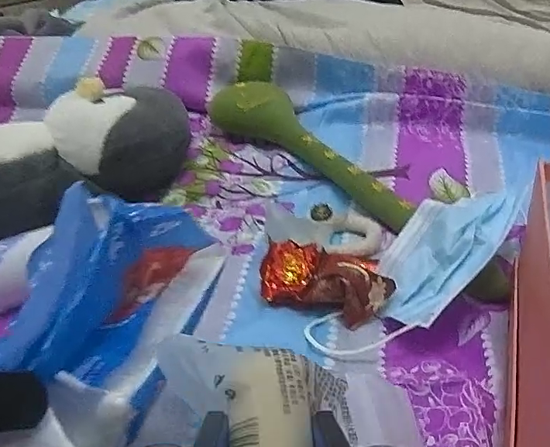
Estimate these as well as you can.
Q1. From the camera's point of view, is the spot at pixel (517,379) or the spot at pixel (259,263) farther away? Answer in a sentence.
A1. My answer is the spot at pixel (259,263).

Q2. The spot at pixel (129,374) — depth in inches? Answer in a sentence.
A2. I'd say 7.3 inches.

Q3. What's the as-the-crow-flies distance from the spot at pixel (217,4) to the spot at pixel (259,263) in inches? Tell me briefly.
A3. 19.7 inches or so.

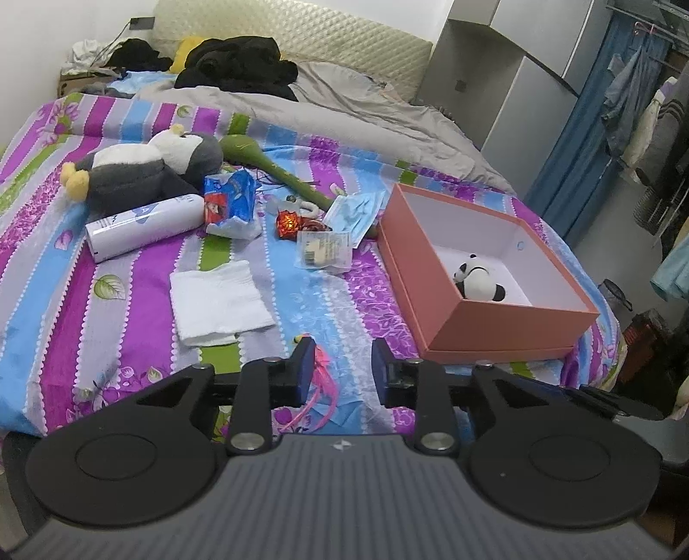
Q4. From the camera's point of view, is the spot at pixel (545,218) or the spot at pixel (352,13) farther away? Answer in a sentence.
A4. My answer is the spot at pixel (545,218).

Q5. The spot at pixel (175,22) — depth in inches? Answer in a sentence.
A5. I'd say 51.6 inches.

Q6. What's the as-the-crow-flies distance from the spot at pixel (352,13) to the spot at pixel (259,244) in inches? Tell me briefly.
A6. 77.1 inches or so.

